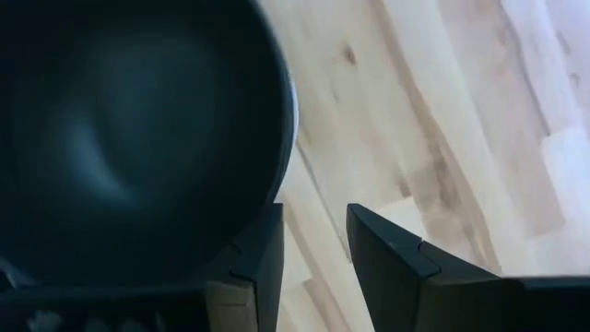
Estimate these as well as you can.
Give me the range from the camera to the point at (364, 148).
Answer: About 12.1 inches
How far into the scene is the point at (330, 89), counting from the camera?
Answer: About 11.8 inches
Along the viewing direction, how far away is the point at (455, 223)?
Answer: About 12.4 inches
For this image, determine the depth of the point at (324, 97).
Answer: About 11.9 inches
